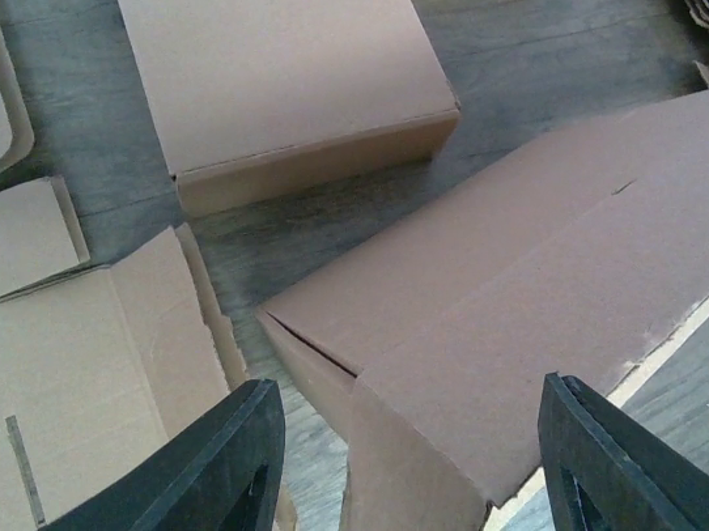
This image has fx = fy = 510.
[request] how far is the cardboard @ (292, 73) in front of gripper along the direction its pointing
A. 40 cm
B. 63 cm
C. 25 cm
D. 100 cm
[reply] C
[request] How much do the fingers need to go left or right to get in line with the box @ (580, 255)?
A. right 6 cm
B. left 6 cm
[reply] A
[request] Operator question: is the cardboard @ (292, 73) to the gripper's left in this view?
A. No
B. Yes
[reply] B
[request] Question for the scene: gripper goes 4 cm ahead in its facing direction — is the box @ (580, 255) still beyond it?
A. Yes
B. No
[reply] A
